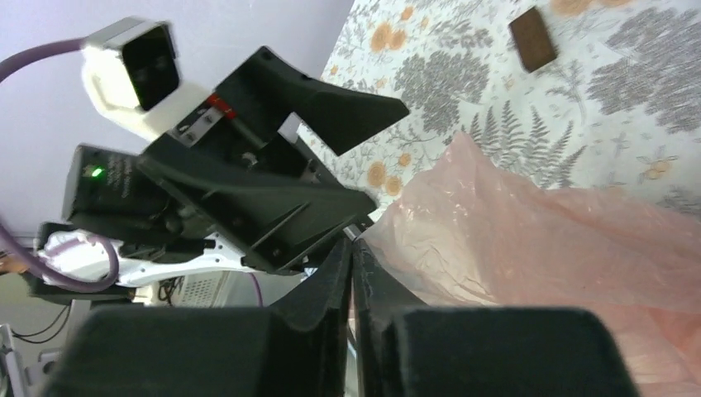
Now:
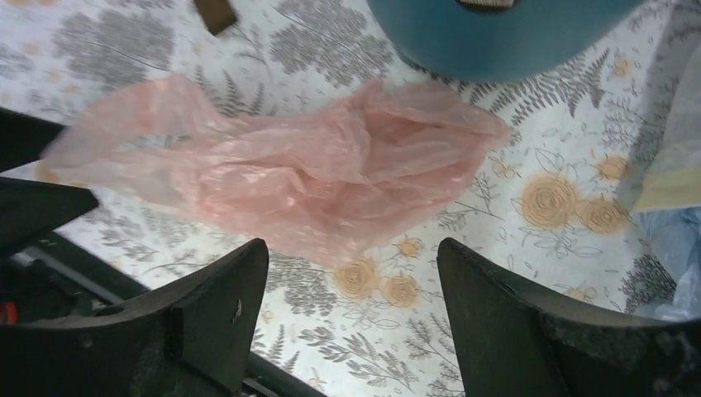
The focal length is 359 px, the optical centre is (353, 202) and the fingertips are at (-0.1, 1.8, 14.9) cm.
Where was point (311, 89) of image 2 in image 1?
[634, 133]
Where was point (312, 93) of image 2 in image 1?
[635, 138]
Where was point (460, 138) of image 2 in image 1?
out of view
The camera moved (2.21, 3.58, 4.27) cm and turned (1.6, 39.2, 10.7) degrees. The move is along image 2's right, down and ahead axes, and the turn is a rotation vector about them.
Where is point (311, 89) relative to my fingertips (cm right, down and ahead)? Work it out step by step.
Match in image 1: (634, 133)
Lens distortion: small
With the camera's turn undone = (634, 133) rotated by (-1.6, -39.2, -10.7) degrees = (334, 137)
Disparity in y = 137 - 89 = 48 px
Pixels from centre = 137 - 202 = -65 px
Depth = (focal length · move down - pixels from centre · move ahead) / disparity = (359 · 3.58 - (-65) · 4.27) / 48 = (1285.22 - (-277.55)) / 48 = 1562.77 / 48 = 32.6 cm
Right of the camera = (x - centre x) · depth / focal length = (311 - 353) · 32.6 / 359 = -3.8 cm
Down from the camera = (y - centre y) · depth / focal length = (89 - 202) · 32.6 / 359 = -10.3 cm
Offset = (right, down, depth) - fingertips = (-3.8, -10.3, 32.6) - (-0.1, 1.8, 14.9) = (-3.7, -12.1, 17.7) cm
Between the fingers? no
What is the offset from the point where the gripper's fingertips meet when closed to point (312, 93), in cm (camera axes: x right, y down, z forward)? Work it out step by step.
Match in image 1: (635, 138)
Lens distortion: small
With the camera's turn undone = (635, 138) rotated by (-1.6, -39.2, -10.7) degrees = (335, 141)
Disparity in y = 141 - 93 = 48 px
Pixels from centre = 141 - 202 = -61 px
Depth = (focal length · move down - pixels from centre · move ahead) / disparity = (359 · 3.58 - (-61) · 4.27) / 48 = (1285.22 - (-260.47)) / 48 = 1545.69 / 48 = 32.2 cm
Right of the camera = (x - centre x) · depth / focal length = (312 - 353) · 32.2 / 359 = -3.7 cm
Down from the camera = (y - centre y) · depth / focal length = (93 - 202) · 32.2 / 359 = -9.8 cm
Offset = (right, down, depth) - fingertips = (-3.7, -9.8, 32.2) - (-0.1, 1.8, 14.9) = (-3.6, -11.6, 17.3) cm
Between the fingers? no
